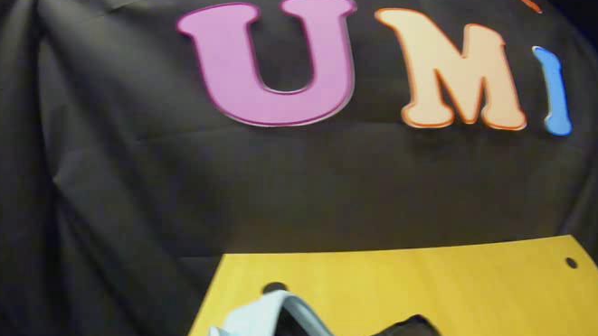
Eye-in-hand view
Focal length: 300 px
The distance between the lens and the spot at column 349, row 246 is 61.9 centimeters.
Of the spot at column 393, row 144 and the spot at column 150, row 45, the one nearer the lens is the spot at column 150, row 45.
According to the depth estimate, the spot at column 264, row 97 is 48.7 centimeters from the camera.
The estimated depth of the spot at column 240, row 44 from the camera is 44.4 centimeters.
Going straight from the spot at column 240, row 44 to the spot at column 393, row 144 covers 33.1 centimeters.
